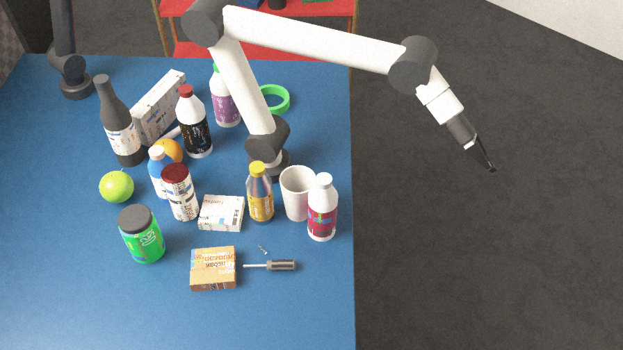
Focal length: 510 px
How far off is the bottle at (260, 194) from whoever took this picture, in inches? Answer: Roughly 38.2 inches
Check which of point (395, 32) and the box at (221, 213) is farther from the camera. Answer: Point (395, 32)
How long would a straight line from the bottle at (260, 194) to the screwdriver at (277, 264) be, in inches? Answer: Roughly 5.4 inches
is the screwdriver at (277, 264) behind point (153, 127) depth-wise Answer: No
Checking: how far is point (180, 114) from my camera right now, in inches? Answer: Roughly 42.2 inches
